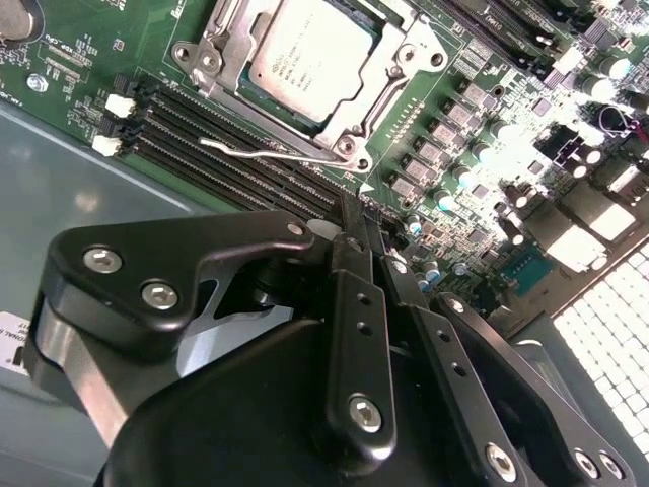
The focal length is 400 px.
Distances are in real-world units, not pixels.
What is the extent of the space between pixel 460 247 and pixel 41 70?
0.221m

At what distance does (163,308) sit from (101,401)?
17mm

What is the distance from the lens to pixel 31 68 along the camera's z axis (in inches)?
6.98

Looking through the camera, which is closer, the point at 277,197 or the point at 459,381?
the point at 459,381

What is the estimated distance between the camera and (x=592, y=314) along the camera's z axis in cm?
18.1

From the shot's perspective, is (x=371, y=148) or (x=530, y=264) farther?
(x=530, y=264)

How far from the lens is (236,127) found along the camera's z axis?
0.614 ft

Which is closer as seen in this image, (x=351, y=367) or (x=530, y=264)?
(x=351, y=367)

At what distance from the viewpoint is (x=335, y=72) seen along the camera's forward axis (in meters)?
0.168

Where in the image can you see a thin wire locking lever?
(275, 155)

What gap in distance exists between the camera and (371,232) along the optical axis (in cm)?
14.2

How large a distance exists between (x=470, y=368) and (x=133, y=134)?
0.556 ft

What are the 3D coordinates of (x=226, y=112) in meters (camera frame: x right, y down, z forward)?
(-0.044, -0.059, 0.184)

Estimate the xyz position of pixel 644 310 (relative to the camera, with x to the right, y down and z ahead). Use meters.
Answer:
(0.131, 0.028, 0.162)

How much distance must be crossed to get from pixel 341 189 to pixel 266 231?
0.103 m

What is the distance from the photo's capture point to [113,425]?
63 millimetres

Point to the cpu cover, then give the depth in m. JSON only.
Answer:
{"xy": [390, 85], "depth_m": 0.173}

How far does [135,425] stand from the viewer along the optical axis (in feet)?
0.179

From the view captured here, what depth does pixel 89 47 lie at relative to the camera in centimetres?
17.2
